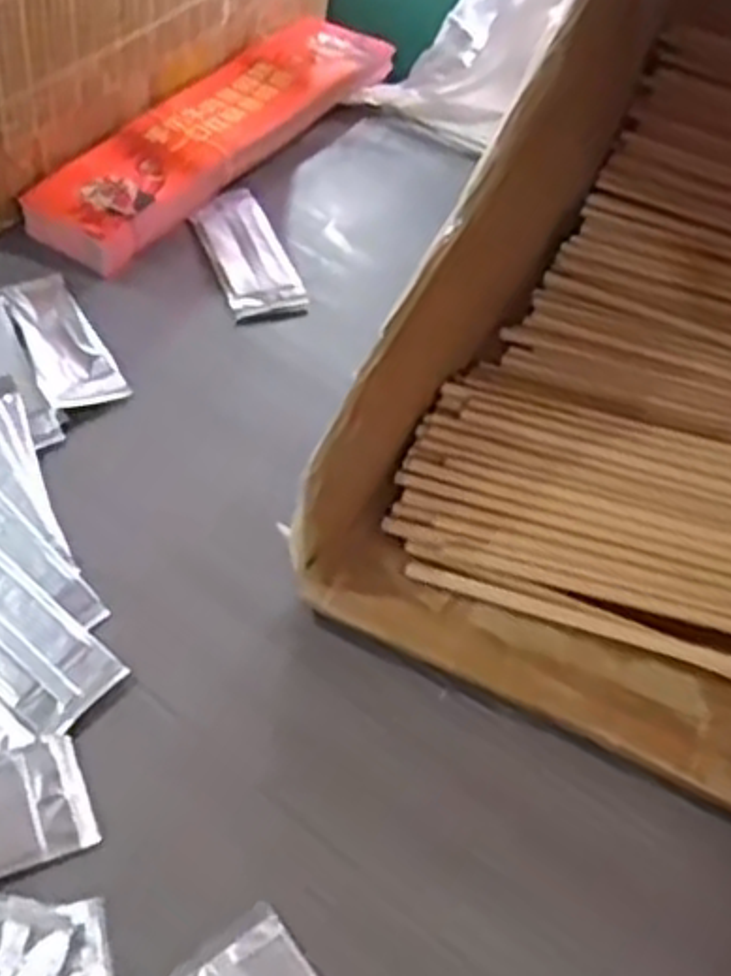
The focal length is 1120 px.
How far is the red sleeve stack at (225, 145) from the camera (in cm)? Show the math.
Opposite edges: (50, 249), (348, 29)
Actual size ≈ 27.3 cm
Size in the image = sqrt((348 - 50)^2 + (249 - 29)^2) = 370 px
Distance = focal length * actual size / size in the image = 1120 * 27.3 / 370 = 82.6 cm
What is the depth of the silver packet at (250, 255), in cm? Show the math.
Opposite edges: (222, 193), (279, 317)
Actual size ≈ 9.0 cm
Size in the image = sqrt((279 - 222)^2 + (317 - 193)^2) = 136 px
Distance = focal length * actual size / size in the image = 1120 * 9.0 / 136 = 74.1 cm
